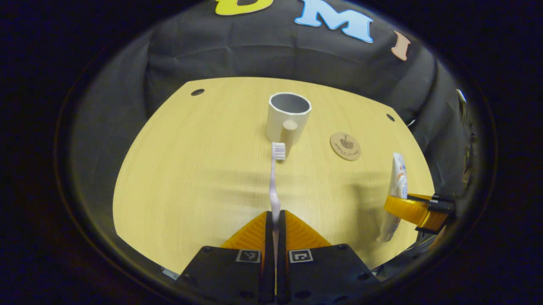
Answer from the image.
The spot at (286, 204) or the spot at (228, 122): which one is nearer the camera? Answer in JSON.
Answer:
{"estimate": "spot at (286, 204)"}
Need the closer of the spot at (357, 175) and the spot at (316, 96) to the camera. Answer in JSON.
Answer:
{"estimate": "spot at (357, 175)"}
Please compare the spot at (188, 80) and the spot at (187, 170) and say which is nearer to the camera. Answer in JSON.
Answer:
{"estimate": "spot at (187, 170)"}
